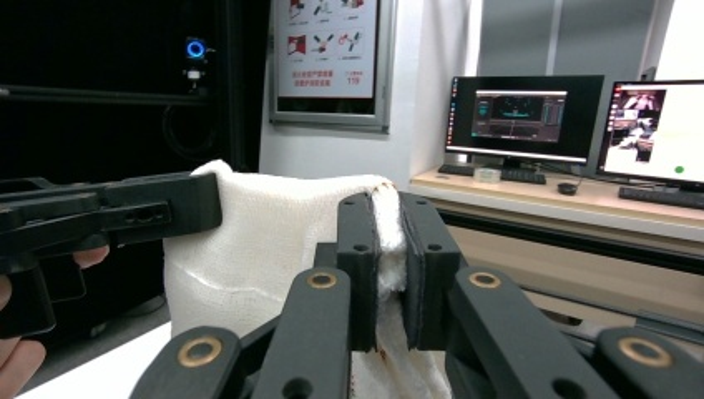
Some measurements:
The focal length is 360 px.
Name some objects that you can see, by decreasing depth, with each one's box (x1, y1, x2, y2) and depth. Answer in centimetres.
- black computer monitor: [445, 75, 604, 168], 161.1 cm
- black keyboard: [438, 165, 546, 185], 157.0 cm
- framed poster: [271, 0, 395, 131], 154.0 cm
- small white box: [475, 168, 501, 183], 143.5 cm
- black computer monitor: [596, 80, 704, 191], 131.2 cm
- black computer mouse: [558, 183, 578, 196], 129.4 cm
- black keyboard: [618, 186, 704, 209], 118.8 cm

